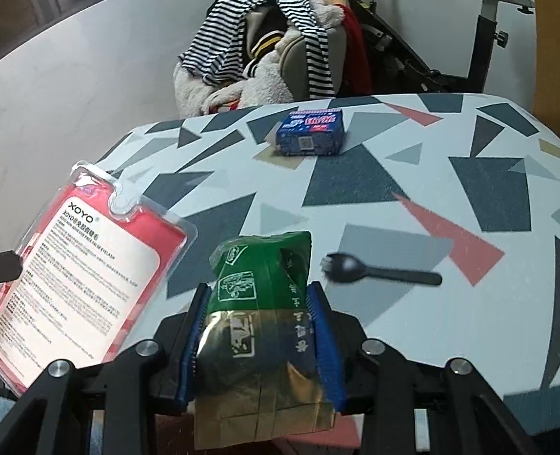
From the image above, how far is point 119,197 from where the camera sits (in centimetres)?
16.9

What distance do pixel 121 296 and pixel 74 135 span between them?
1.185 m

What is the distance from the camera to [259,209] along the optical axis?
0.348 m

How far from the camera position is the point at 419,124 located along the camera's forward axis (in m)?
0.424

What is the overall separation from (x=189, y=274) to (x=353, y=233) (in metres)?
0.168

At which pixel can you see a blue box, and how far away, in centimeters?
(310,132), 39.1 centimeters

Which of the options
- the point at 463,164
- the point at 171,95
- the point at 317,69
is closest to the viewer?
the point at 463,164

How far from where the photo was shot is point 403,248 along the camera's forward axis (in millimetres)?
256

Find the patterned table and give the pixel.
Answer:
[503,179]

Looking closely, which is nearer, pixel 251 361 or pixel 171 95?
pixel 251 361

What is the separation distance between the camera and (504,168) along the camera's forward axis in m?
0.298

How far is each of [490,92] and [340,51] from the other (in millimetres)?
672

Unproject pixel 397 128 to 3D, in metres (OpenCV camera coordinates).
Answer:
(0.185, -0.151, 0.426)

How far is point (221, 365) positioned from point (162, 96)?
126.4 cm

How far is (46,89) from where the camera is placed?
0.809 meters

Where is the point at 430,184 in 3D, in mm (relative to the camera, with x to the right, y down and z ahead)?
(173, -48, 312)

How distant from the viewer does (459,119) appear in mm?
412

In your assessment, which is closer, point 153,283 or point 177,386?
point 177,386

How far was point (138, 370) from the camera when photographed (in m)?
0.067

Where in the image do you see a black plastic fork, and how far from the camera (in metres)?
[381,274], 0.242 metres
